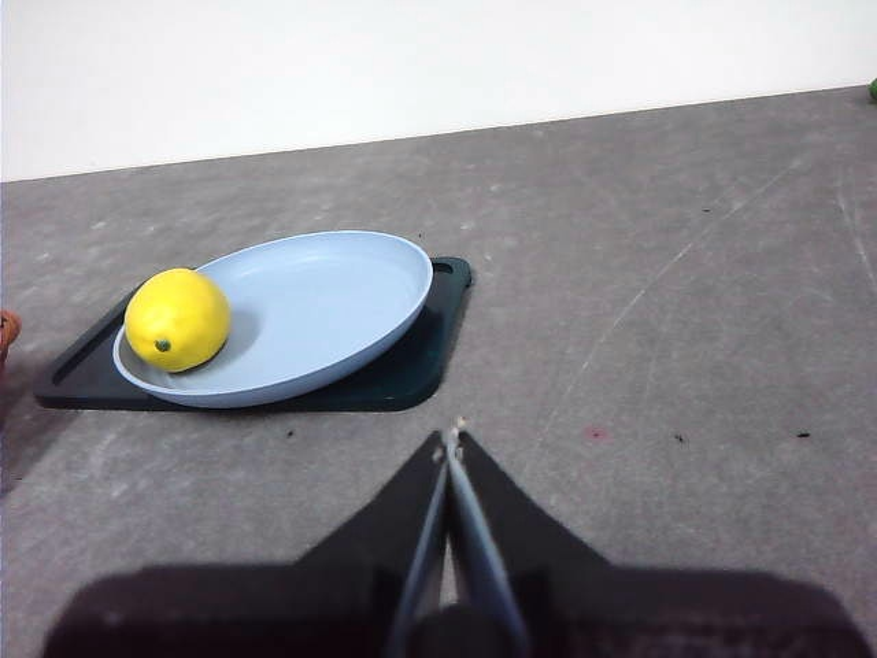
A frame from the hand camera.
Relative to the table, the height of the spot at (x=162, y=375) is 0.6 inches.
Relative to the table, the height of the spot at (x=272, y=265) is 0.8 inches.
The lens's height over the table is 8.4 inches.
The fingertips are 4.8 inches off the table.
